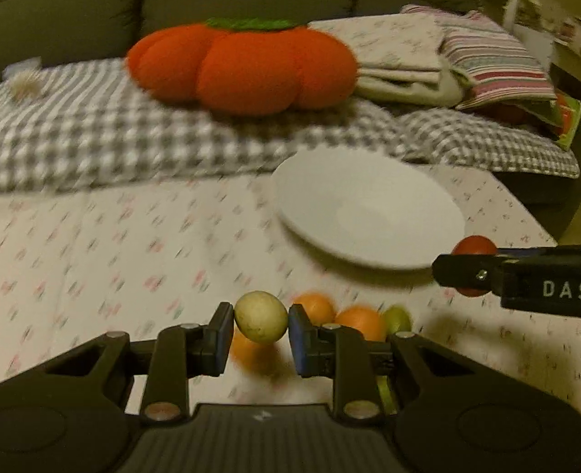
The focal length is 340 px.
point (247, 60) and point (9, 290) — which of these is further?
point (247, 60)

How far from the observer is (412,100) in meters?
0.611

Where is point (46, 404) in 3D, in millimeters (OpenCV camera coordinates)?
(-50, 35, 50)

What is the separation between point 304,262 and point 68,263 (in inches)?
8.95

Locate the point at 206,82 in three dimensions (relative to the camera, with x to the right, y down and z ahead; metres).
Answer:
(-0.098, -0.183, 0.367)

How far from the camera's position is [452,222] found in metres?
0.343

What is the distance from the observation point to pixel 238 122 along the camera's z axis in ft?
1.398

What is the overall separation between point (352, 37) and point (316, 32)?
219 mm

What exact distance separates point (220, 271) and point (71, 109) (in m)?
0.330

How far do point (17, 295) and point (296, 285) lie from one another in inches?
10.16

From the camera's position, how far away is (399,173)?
41.2cm

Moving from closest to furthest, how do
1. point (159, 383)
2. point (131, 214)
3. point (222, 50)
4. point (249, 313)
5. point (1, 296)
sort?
point (159, 383)
point (249, 313)
point (1, 296)
point (131, 214)
point (222, 50)

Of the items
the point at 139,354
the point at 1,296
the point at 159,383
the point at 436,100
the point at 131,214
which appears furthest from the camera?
the point at 436,100

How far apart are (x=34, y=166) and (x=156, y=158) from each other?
0.534 feet

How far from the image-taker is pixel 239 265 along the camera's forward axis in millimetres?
302

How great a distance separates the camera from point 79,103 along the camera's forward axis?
394mm

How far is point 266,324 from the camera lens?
14.5cm

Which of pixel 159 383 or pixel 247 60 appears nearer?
pixel 159 383

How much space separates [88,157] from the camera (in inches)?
13.76

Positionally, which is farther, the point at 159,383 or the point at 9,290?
the point at 9,290

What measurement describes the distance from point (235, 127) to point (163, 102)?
112 mm

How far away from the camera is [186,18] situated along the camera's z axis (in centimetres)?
71.5

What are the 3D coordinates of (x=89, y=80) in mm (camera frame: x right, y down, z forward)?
(-394, -313, 538)
